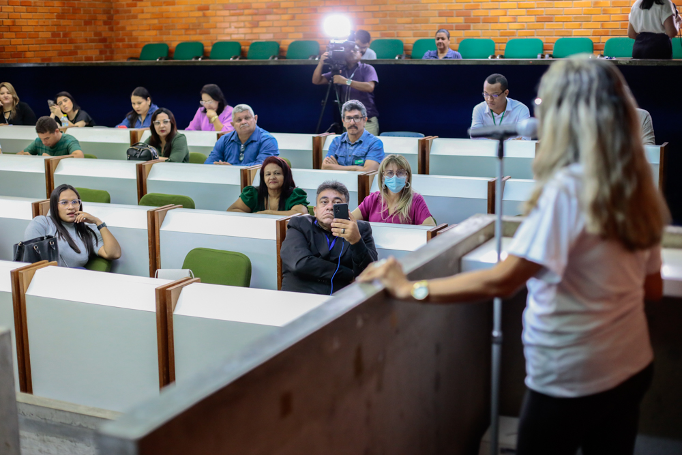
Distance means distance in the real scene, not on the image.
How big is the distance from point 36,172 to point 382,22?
16.3 feet

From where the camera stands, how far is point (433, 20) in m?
8.13

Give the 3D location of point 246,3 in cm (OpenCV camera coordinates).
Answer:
(-128, -303, 894)

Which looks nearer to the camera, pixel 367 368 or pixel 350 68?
pixel 367 368

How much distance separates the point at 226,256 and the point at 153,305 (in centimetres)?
82

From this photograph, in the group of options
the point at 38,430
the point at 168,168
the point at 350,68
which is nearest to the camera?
the point at 38,430

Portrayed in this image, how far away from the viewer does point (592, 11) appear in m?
7.48

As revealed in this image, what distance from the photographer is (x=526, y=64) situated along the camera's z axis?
5.97 m

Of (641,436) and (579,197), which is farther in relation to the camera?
(641,436)

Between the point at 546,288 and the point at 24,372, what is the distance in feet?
7.48

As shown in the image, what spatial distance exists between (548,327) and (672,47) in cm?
624

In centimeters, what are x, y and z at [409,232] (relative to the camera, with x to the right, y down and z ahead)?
(32, 2, 305)

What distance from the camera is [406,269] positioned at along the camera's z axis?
4.11ft

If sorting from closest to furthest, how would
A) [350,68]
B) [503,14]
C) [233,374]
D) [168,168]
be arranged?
[233,374], [168,168], [350,68], [503,14]

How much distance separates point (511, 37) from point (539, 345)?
7.36 m

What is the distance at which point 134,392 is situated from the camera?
2.44 meters

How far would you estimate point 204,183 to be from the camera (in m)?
4.38

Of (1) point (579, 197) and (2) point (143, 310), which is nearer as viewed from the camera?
(1) point (579, 197)

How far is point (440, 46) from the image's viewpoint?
743 cm

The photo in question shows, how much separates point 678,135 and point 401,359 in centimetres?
522

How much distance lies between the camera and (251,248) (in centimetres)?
327

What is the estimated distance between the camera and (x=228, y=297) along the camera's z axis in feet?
7.43

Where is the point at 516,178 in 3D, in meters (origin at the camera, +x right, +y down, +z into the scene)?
(1.24, -0.35, 4.66)
